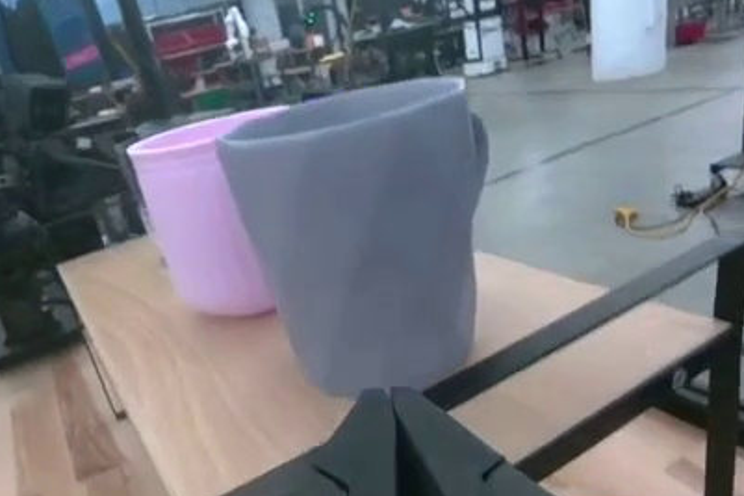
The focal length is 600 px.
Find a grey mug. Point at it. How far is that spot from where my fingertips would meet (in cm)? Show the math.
Where the fingertips would meet: at (379, 411), depth ≈ 10.9 cm
Grey mug: at (353, 171), depth ≈ 17.5 cm
Forward = object depth − fingertip depth = 17.5 − 10.9 = 6.6 cm
Right of the fingertips ≈ -0.1 cm
Down from the fingertips ≈ -5.8 cm
Straight-line distance = √(forward² + right² + down²) = √(6.6² + (-0.1)² + (-5.8)²) = 8.8 cm
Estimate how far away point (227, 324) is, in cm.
30.8
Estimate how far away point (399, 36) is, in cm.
485.9
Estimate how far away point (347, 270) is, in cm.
19.2
